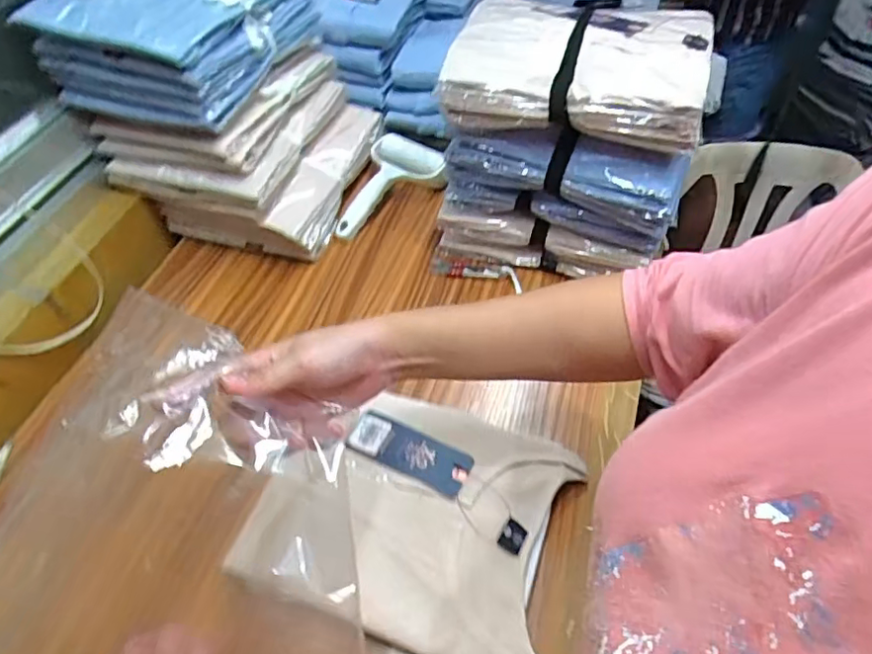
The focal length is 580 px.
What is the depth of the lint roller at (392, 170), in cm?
79.8
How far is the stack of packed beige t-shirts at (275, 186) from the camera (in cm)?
77.6
